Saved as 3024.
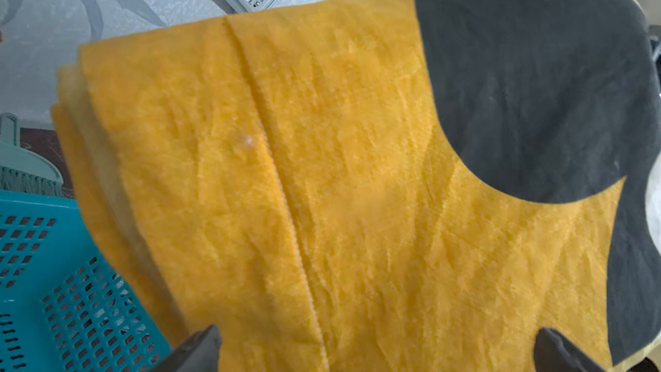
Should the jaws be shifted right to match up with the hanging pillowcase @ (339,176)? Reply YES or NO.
NO

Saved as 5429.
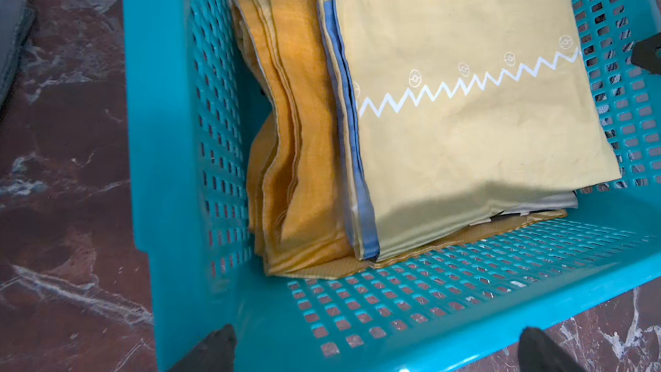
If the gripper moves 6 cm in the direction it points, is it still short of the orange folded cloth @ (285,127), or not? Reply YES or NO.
YES

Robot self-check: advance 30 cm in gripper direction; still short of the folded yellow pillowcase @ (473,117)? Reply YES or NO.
NO

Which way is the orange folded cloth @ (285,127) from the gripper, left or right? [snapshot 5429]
left

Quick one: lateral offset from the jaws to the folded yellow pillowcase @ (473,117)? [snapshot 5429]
right: 7.3 cm

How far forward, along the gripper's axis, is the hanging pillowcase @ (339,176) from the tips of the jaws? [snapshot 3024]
5.0 cm

